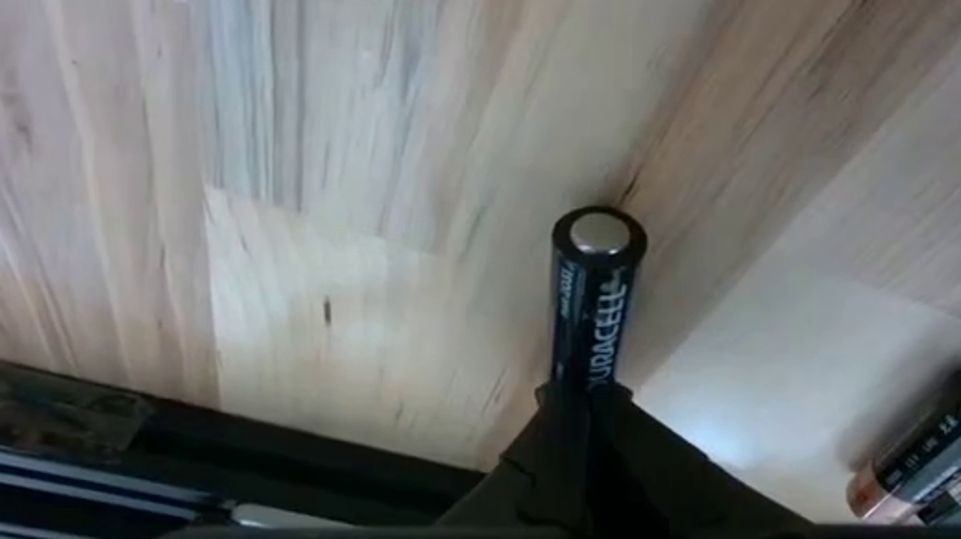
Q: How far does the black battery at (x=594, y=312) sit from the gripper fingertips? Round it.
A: 0.03 m
